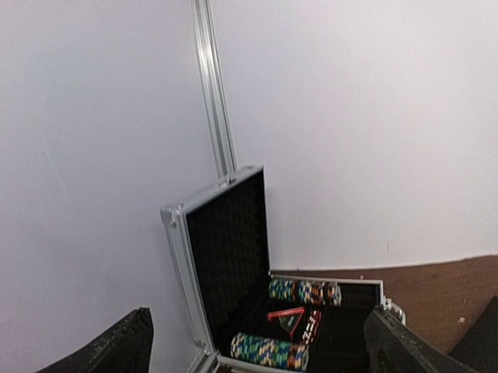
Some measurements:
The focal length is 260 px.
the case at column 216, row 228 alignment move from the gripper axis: left 5.1 cm and down 8.0 cm
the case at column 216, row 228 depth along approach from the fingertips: 19.8 cm
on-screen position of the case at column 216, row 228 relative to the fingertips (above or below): above
